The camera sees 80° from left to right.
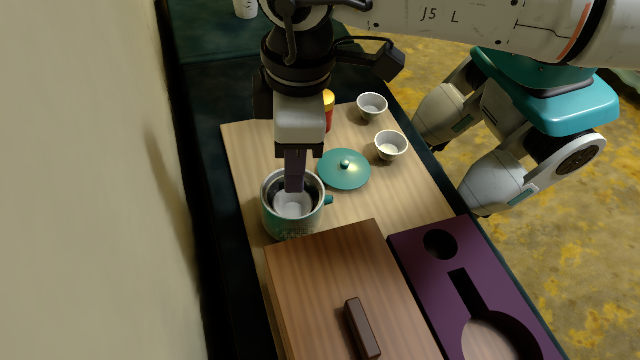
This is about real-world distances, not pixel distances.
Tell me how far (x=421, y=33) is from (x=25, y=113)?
0.823 feet

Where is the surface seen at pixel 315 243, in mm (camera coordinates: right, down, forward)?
(-5, 74, 450)

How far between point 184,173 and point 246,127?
0.655ft

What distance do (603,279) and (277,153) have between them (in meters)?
1.546

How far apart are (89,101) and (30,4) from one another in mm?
66

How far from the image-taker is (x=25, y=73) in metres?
0.149

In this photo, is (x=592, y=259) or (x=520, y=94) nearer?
(x=520, y=94)

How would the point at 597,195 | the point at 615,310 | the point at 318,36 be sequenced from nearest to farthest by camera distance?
the point at 318,36 → the point at 615,310 → the point at 597,195

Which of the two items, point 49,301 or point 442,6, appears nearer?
point 49,301

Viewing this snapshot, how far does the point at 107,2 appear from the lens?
1.173 ft

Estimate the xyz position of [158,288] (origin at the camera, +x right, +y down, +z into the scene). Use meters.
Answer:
(-0.127, 0.085, 0.302)

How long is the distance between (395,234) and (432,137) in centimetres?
64.6

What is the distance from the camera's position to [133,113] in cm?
36.3

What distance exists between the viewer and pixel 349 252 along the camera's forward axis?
44.6cm

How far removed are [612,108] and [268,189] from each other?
0.761m

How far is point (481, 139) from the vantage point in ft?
5.932

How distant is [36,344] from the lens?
115mm

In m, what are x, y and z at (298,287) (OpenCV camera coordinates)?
(-0.023, 0.116, 0.416)

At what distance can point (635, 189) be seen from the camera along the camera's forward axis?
1.687 metres

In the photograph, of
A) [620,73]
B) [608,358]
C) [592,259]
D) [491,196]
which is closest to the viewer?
[491,196]

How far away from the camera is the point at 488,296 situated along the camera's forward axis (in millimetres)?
478

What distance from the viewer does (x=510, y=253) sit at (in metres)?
1.443

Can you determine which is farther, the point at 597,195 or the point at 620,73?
the point at 620,73
